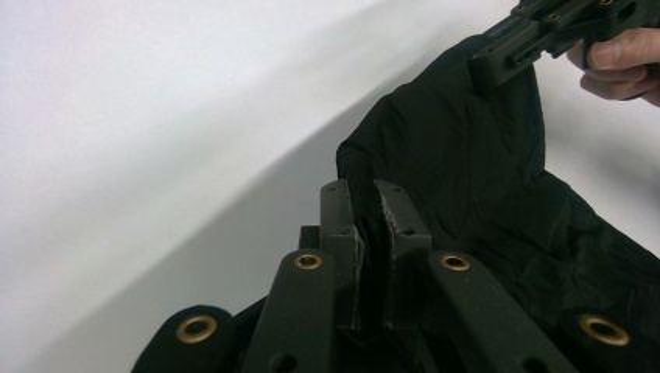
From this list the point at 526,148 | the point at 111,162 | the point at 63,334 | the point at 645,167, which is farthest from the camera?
the point at 645,167

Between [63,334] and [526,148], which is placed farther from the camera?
[526,148]

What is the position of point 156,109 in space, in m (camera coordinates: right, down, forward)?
(-0.097, -0.043, 0.187)

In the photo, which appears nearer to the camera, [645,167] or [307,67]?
[307,67]

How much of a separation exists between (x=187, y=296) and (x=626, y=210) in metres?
0.330

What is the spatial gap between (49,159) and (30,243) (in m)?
0.042

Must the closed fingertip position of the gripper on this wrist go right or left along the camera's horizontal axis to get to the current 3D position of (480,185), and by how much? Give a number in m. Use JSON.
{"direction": "right", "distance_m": 0.074}

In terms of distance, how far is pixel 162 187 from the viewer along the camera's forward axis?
167 mm

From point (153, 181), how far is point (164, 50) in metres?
0.094

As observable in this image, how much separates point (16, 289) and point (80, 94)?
4.05 inches

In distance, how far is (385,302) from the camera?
0.278 feet

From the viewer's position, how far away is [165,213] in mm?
161

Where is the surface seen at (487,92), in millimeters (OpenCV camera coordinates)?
(96, -58, 205)

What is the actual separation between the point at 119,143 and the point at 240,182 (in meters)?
0.064

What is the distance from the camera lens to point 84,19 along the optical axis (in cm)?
20.8

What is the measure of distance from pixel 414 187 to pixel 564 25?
12.3 centimetres

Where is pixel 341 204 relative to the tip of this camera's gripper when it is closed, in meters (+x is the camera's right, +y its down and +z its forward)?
(-0.006, -0.002, -0.018)

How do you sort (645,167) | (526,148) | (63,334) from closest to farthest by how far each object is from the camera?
(63,334)
(526,148)
(645,167)

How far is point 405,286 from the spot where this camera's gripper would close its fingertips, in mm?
38

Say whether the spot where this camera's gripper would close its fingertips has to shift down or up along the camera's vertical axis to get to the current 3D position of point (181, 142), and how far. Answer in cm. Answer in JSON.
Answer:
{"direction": "up", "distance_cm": 3.1}

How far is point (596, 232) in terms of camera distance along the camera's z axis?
0.657 ft

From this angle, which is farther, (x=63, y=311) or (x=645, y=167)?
(x=645, y=167)

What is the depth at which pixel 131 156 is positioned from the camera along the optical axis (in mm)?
170

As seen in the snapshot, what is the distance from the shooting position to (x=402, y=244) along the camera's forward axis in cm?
7.8

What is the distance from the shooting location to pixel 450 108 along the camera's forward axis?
0.642 feet

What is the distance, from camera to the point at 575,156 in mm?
289

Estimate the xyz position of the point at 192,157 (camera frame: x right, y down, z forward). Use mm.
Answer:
(-73, -15, 179)
